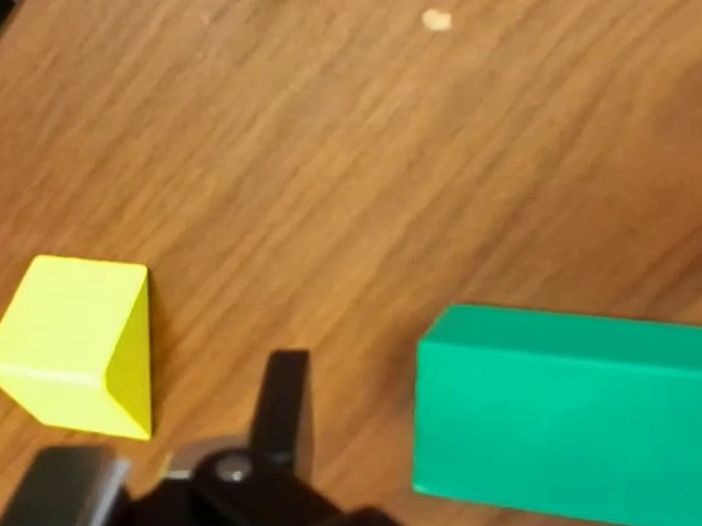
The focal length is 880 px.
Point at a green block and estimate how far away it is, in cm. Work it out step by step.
Position in the image: (595, 418)
Endpoints: (584, 518), (611, 318)
Span in pixels = √((611 - 584)² + (518 - 318)²) = 202 px
True span ≈ 3.9 cm
Distance = focal length × true span / span in pixels = 880 × 3.9 / 202 = 17.0 cm
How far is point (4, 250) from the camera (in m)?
0.216
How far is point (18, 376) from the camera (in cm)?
19.7
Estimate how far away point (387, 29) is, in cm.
18.2
